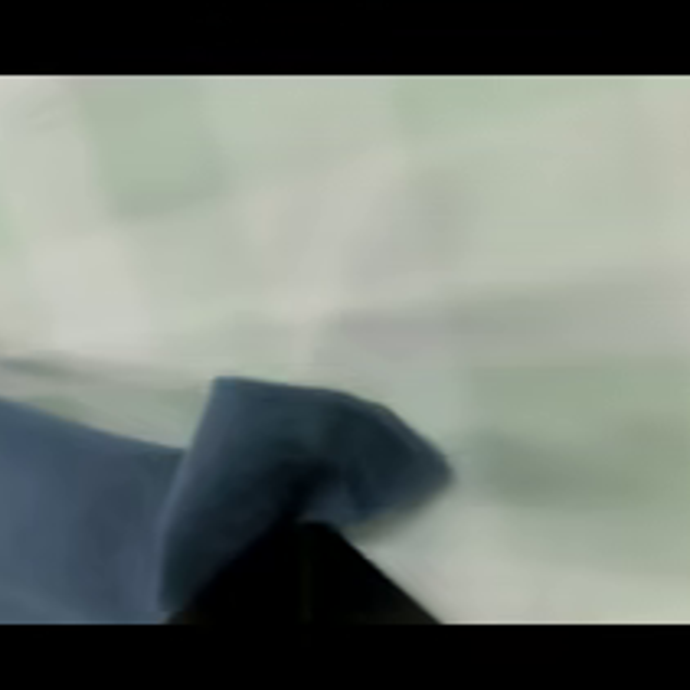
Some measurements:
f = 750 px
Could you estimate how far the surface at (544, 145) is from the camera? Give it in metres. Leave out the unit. 0.138
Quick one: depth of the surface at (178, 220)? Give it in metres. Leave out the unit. 0.189
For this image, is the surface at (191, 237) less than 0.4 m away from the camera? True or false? true
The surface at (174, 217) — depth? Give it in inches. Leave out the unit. 7.4
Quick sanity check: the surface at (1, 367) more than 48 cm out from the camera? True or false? false
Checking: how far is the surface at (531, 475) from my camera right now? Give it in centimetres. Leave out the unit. 15.6
